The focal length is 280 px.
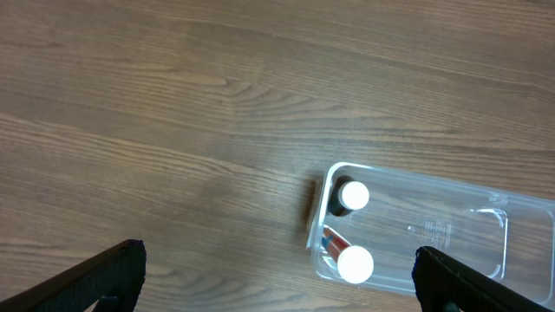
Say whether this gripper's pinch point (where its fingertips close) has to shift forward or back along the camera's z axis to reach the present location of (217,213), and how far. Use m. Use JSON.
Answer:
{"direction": "forward", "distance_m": 0.305}

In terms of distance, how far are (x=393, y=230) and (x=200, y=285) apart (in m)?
0.29

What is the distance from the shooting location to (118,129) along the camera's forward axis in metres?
0.41

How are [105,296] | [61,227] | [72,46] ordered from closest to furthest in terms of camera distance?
[105,296], [61,227], [72,46]

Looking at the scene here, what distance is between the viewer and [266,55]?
43.7cm

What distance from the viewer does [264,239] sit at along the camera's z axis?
40.0cm

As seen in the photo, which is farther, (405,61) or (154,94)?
(405,61)

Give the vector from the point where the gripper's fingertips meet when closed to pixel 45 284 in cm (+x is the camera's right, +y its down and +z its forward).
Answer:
(-5.2, -0.5, -3.2)

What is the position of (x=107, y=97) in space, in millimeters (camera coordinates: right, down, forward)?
(-253, -87, 412)

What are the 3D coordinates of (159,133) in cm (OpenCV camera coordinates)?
(-17.4, -3.5, 41.1)

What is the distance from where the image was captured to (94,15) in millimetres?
428

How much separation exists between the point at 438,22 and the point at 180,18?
419 mm

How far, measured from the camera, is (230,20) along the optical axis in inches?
17.38

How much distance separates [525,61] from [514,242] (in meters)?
0.30

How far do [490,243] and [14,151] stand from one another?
70.7cm

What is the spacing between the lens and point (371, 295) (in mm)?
399

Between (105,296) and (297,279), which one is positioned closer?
(105,296)

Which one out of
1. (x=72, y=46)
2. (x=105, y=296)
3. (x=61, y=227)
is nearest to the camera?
(x=105, y=296)

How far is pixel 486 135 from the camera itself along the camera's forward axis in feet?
1.46

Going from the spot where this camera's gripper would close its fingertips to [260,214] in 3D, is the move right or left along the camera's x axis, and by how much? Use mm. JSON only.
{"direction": "left", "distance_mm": 26}

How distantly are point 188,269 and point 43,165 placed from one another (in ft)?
0.83

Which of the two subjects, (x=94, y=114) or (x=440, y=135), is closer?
(x=94, y=114)

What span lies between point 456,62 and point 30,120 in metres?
0.66

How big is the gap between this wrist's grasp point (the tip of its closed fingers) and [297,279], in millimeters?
332

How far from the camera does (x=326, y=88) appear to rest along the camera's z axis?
43.6 cm

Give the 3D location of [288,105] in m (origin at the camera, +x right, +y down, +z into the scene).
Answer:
(0.014, -0.078, 0.429)

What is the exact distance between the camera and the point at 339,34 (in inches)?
17.73
